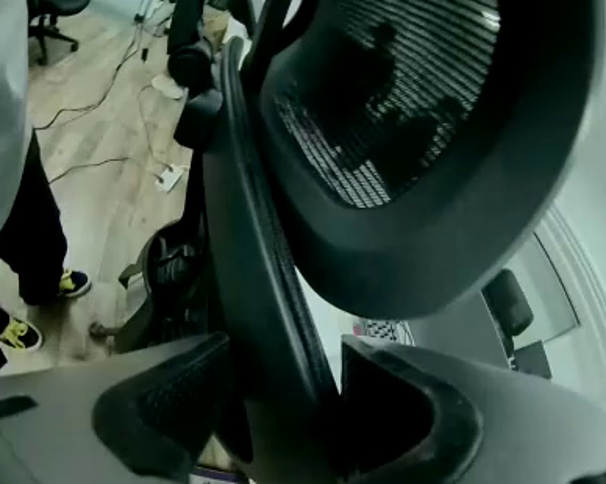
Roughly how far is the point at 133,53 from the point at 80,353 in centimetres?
256.1

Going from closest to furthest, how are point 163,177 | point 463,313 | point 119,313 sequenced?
point 463,313 → point 119,313 → point 163,177

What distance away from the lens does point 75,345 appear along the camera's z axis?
2.050ft

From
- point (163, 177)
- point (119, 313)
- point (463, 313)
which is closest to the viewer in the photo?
point (463, 313)

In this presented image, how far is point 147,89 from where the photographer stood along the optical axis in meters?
1.476

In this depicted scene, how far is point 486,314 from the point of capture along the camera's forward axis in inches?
23.26

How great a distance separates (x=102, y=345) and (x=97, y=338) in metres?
0.036

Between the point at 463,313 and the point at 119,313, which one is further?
the point at 119,313

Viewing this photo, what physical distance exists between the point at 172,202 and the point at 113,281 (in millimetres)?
583

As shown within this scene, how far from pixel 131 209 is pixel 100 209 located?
0.161 metres

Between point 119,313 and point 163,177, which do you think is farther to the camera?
point 163,177

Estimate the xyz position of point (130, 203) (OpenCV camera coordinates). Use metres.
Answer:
(-0.903, -0.187, 1.039)

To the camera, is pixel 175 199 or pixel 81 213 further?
pixel 175 199

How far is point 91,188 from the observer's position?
0.896 metres

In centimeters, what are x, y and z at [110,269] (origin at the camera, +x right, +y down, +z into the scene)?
(-84.1, 13.9, 84.7)

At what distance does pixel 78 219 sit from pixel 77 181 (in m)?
0.221

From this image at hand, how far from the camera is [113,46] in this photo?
1.363 metres

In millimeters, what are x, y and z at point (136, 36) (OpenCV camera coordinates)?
(-1832, -2283, 1679)

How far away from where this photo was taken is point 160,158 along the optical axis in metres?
1.305

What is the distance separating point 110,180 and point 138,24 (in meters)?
2.596

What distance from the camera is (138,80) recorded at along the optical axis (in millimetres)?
1442

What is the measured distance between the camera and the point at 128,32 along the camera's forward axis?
1614mm

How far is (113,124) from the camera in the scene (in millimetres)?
1120
